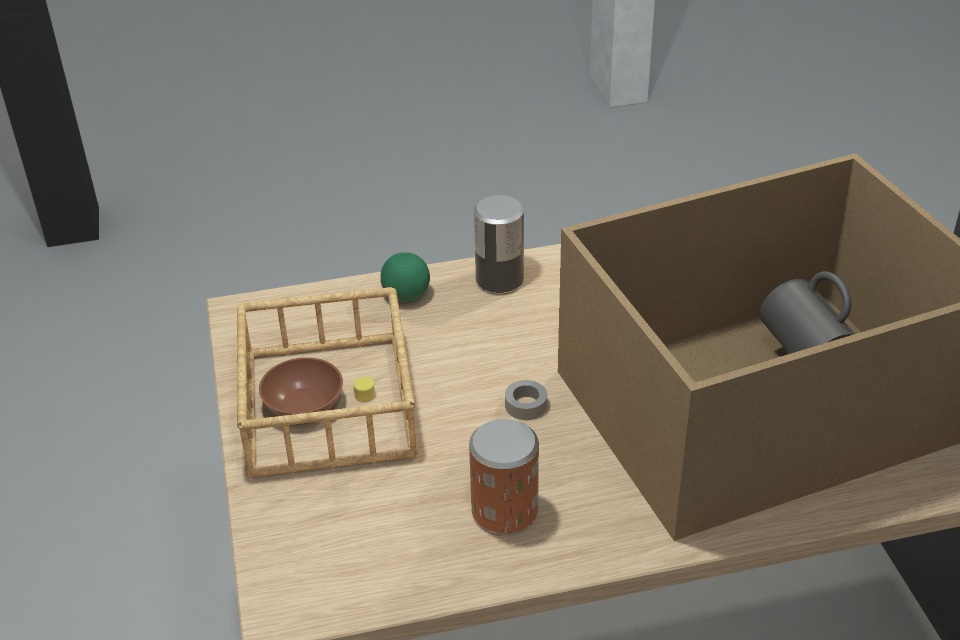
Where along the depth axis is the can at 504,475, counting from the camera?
1.31 m
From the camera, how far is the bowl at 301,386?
1.55 m
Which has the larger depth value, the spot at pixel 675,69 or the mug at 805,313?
the spot at pixel 675,69
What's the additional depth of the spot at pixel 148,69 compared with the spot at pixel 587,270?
2.54 m
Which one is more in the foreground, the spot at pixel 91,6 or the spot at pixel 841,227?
the spot at pixel 841,227
